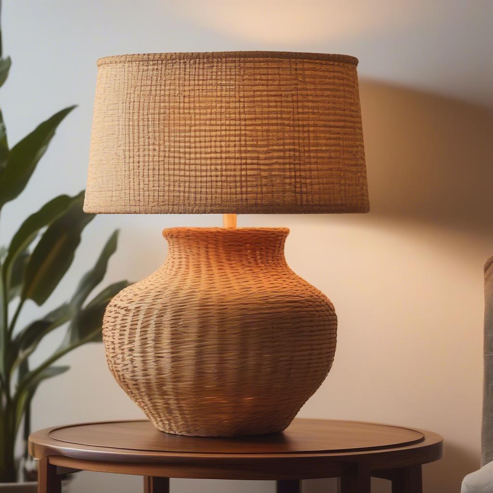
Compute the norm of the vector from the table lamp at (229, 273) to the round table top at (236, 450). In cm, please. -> 28.3
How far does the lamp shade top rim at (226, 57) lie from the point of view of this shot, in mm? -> 1786
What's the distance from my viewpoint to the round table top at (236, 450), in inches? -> 69.4
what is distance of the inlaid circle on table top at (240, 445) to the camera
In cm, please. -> 180.7
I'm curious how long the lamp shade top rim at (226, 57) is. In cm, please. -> 38.7
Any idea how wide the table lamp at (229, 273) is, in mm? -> 427
